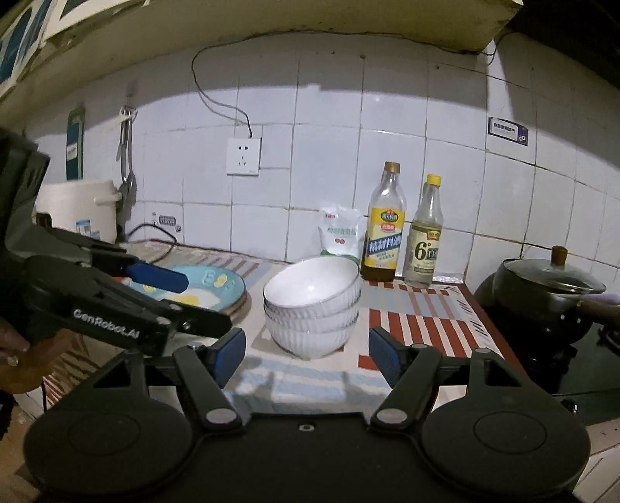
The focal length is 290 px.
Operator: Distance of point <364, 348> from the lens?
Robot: About 383 millimeters
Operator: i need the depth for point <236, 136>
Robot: About 649 millimeters
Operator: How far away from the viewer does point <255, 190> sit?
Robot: About 686 millimeters
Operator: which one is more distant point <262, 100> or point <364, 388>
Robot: Point <262, 100>
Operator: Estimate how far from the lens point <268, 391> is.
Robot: About 295 millimeters
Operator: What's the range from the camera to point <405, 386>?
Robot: About 70 millimeters
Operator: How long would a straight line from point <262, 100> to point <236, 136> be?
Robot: About 112 millimeters
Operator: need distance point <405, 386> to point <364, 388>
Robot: About 262 millimeters
